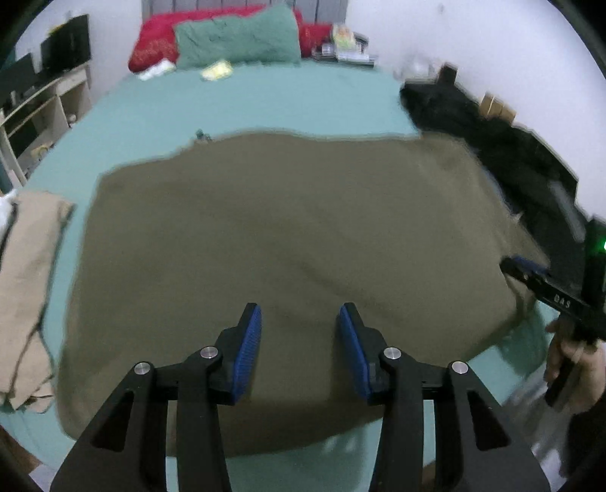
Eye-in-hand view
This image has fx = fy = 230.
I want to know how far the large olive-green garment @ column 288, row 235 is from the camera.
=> The camera is 15.2 centimeters from the large olive-green garment @ column 288, row 235.
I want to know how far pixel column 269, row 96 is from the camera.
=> The camera is 50.2 centimeters from pixel column 269, row 96.
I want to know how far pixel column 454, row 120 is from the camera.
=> The camera is 40.3 centimeters from pixel column 454, row 120.
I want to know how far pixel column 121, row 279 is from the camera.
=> The camera is 12.7 centimeters from pixel column 121, row 279.
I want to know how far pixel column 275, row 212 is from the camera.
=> The camera is 16.2 centimeters from pixel column 275, row 212.
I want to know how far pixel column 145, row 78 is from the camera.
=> The camera is 69.6 centimeters from pixel column 145, row 78.
